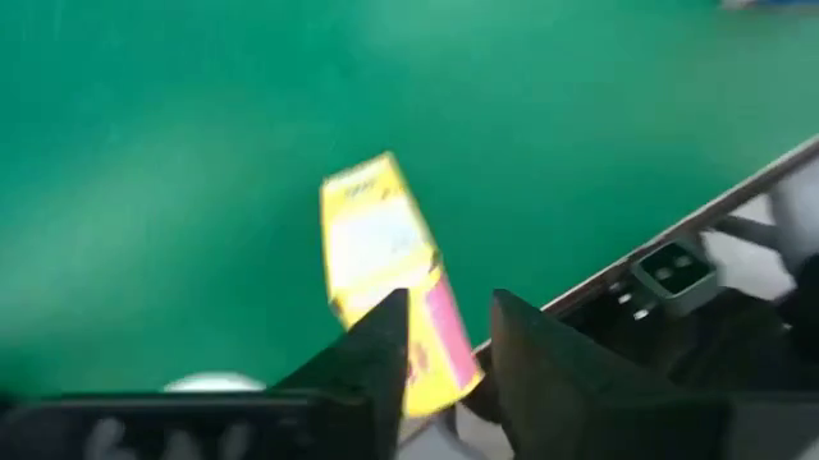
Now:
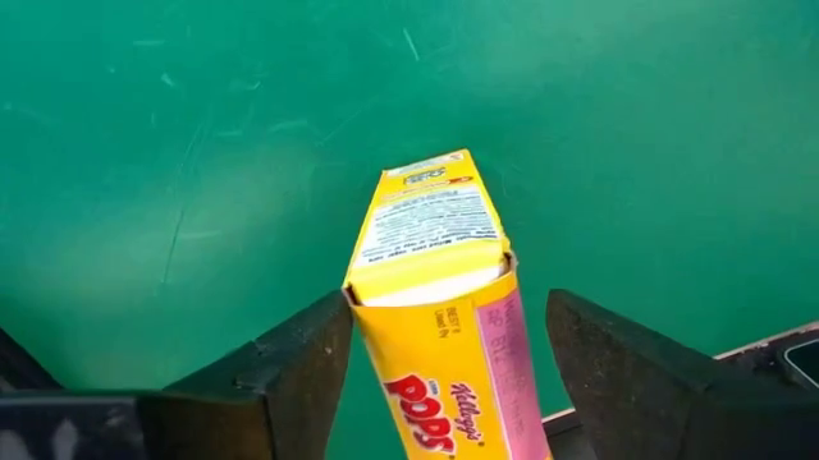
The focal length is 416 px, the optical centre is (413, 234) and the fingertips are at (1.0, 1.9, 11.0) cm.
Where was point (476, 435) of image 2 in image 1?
[431, 370]
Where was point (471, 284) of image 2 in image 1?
[413, 282]
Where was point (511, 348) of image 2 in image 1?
[445, 312]
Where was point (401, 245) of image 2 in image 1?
[363, 256]
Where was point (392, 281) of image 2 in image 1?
[365, 284]
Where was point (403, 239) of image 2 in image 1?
[363, 251]
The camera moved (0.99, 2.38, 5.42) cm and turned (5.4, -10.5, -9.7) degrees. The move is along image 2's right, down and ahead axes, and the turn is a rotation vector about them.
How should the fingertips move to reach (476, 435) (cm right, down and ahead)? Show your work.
In image 1: (431, 370)
Lens distortion: small
Corrected for the turn = (431, 370) rotated by (-5.4, 10.5, 9.7) degrees = (482, 426)
Parallax in y = 426 - 435 = -9 px, too small to triangulate
Depth by eye ~ 10.6 cm
Right of the camera = (x - centre x) * depth / focal length = (476 - 413) * 10.6 / 416 = 1.6 cm
Down from the camera = (y - centre y) * depth / focal length = (435 - 234) * 10.6 / 416 = 5.1 cm
Offset = (right, down, depth) - fingertips = (1.6, 5.1, 10.6) - (1.0, 1.9, 11.0) = (0.6, 3.2, -0.4) cm
Would closing now pinch that exact spot? no
